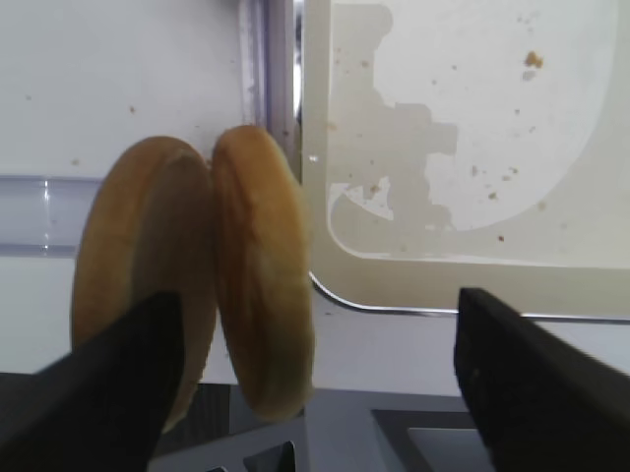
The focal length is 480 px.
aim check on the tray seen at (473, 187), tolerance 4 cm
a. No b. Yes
a
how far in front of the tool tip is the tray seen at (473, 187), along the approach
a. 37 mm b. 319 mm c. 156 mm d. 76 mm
d
